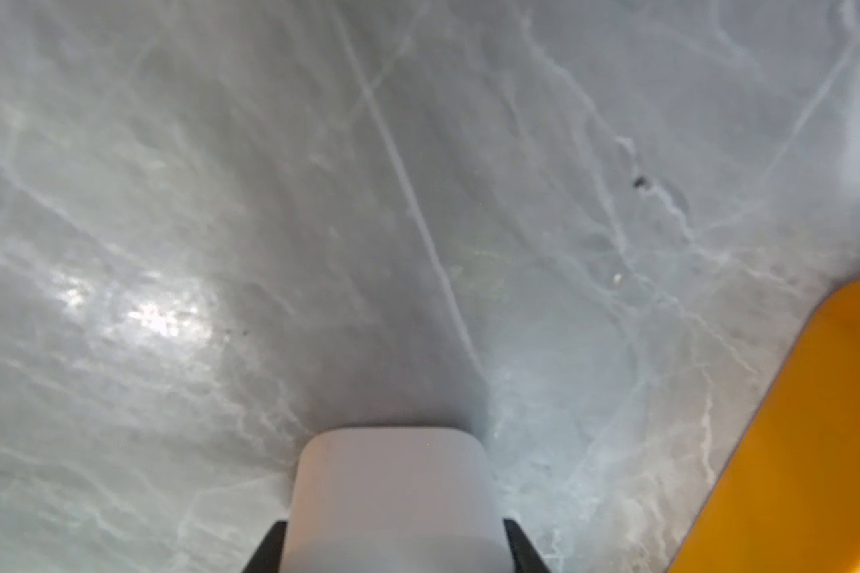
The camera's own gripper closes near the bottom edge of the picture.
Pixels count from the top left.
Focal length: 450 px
Which way in the onboard image, up or down, gets the tool pointing at the white power strip near (389, 479)?
[A] up [B] down
[A] up

